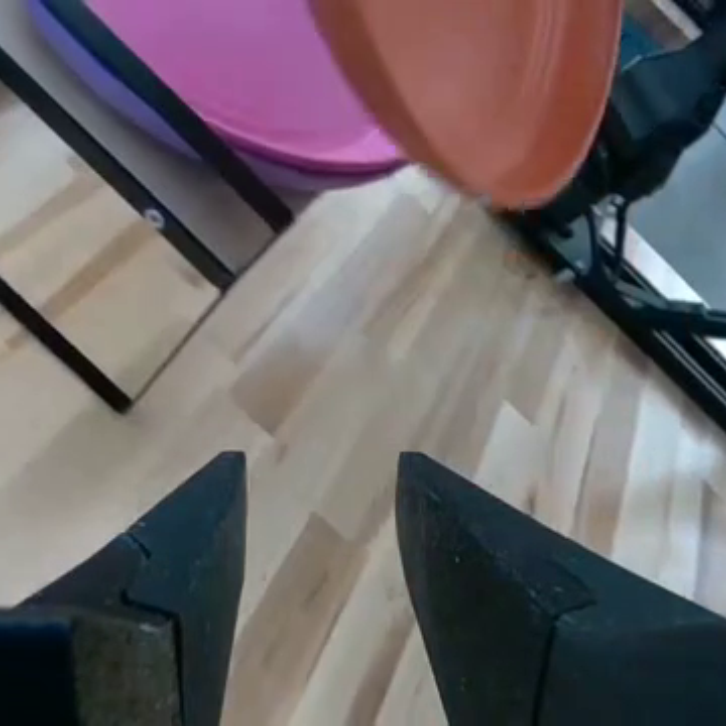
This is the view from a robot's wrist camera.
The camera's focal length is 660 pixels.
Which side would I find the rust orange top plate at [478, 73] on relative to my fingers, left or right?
right

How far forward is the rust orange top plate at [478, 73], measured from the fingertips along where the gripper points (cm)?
roughly 11.9 cm

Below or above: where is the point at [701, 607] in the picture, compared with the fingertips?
below

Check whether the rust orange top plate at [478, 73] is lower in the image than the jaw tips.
no

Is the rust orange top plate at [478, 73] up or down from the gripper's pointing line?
up

